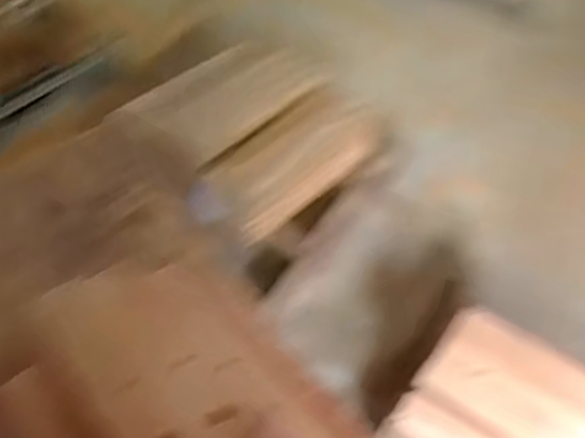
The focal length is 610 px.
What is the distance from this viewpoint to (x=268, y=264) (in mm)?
1717

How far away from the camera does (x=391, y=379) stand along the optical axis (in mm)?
1582

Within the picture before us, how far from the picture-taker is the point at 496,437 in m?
1.318

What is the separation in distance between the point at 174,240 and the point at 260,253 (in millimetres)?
661

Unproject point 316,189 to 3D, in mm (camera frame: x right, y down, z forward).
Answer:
(69, -85, 1755)

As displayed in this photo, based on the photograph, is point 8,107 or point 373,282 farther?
point 8,107

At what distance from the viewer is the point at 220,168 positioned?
1.604 metres

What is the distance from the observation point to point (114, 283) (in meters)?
0.618

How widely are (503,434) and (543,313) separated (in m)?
0.498

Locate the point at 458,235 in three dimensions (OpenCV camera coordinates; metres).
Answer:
(0.487, 0.048, 1.807)

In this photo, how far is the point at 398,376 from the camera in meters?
1.593

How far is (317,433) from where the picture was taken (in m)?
0.598

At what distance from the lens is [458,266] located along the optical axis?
1.751 m

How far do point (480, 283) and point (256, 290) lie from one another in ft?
2.064

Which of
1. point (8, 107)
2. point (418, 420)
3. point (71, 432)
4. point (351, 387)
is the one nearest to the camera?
point (71, 432)

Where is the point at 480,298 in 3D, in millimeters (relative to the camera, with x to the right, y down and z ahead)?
(524, 222, 1710)

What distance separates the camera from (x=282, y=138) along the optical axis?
67.84 inches

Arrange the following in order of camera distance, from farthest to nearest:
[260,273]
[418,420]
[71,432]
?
[260,273], [418,420], [71,432]

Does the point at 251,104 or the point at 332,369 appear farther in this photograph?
the point at 251,104

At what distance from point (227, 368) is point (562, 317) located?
135.3 cm

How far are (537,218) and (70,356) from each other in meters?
1.703

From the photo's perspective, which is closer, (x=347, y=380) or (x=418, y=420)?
(x=418, y=420)

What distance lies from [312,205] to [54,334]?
1229 mm
